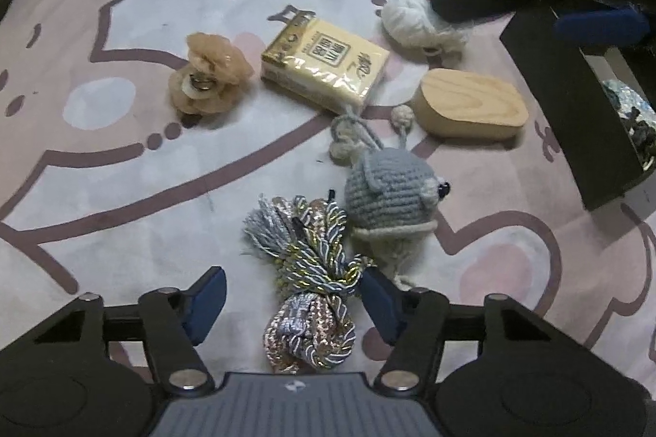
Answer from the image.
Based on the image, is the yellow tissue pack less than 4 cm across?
No.
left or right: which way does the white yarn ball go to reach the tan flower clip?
left
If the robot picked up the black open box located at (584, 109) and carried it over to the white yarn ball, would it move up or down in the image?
up
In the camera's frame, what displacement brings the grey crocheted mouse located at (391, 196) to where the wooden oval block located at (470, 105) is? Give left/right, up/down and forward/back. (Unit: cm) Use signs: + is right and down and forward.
(7.0, -5.7, 5.0)
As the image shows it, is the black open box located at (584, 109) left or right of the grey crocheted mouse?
right
